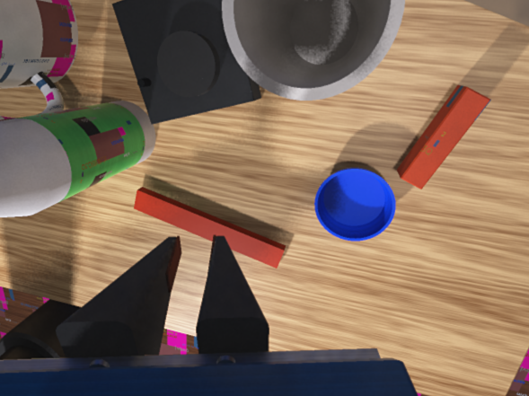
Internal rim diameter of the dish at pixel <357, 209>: 4.7 cm
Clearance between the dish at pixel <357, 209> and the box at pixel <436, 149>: 0.8 cm
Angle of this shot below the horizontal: 64°
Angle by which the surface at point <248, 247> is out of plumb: 90°
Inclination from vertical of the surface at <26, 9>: 0°
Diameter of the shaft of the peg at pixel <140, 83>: 0.5 cm
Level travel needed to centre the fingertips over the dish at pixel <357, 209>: 7.2 cm
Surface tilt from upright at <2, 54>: 0°
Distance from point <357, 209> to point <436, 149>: 6.4 cm
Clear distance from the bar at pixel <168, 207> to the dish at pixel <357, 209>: 4.0 cm
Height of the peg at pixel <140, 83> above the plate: 0.8 cm
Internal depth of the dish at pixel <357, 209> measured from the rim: 1.3 cm
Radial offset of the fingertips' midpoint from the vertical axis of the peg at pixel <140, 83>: 9.3 cm
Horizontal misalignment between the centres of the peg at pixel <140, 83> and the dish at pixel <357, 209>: 15.7 cm
